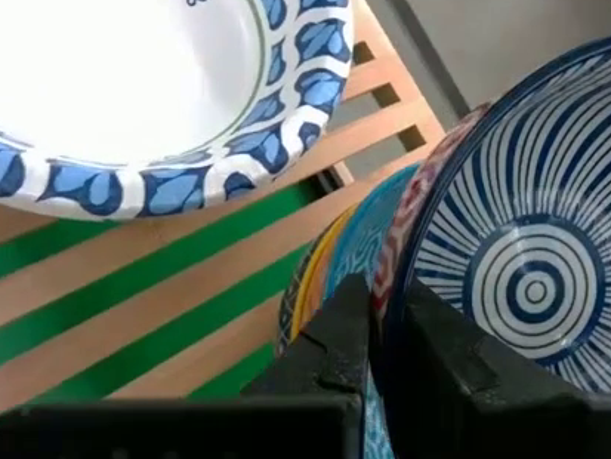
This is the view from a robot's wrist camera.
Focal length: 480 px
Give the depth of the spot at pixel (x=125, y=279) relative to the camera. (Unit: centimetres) It's roughly 19.4 centimetres from the lens.
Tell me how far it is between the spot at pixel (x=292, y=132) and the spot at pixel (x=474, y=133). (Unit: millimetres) They're about 93 millimetres apart.
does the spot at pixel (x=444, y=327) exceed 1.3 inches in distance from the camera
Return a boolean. True
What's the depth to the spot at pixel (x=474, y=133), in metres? I'd say 0.096 metres.
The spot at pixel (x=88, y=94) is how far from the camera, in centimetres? Looks like 19.5 centimetres.
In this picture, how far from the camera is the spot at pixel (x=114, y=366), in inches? Maybe 7.4 inches.
